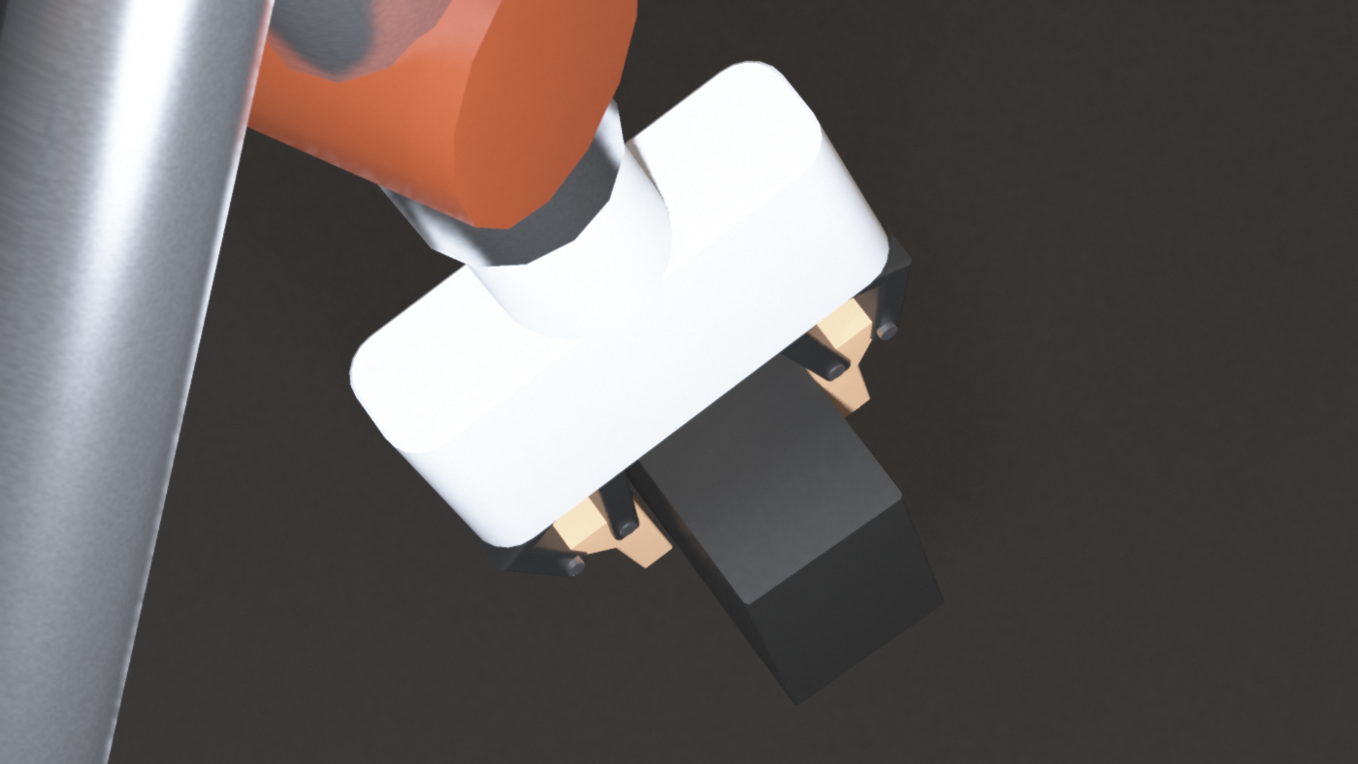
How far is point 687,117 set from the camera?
1.005 metres

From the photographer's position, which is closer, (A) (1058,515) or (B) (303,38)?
(B) (303,38)

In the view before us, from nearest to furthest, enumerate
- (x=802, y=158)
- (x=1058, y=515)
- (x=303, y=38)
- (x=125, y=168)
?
1. (x=125, y=168)
2. (x=303, y=38)
3. (x=802, y=158)
4. (x=1058, y=515)

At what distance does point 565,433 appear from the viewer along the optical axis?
102.1 centimetres

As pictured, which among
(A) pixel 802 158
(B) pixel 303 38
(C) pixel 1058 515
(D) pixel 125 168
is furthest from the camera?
(C) pixel 1058 515

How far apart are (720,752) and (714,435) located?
468mm

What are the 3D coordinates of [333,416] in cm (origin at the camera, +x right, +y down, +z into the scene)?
(-12.3, 1.2, 167.6)

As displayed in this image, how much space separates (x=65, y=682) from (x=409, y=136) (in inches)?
4.73

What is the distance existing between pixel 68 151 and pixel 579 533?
321mm

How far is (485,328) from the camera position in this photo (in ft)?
3.281

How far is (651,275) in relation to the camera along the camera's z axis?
984 millimetres

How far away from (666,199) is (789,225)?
0.028 m

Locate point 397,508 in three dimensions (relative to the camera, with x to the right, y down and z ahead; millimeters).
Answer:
(-97, 44, 1633)

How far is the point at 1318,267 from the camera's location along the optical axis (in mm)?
1865

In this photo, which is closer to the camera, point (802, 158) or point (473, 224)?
point (473, 224)

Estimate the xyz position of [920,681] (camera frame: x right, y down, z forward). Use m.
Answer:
(0.081, 0.101, 1.589)

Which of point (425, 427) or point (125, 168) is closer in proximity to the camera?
point (125, 168)

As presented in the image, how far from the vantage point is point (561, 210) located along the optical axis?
93.2 cm

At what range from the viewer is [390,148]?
0.867 meters

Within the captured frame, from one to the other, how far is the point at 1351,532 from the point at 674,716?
293 millimetres

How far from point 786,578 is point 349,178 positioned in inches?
30.54

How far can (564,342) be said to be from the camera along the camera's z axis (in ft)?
3.261

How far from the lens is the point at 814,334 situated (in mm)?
1067
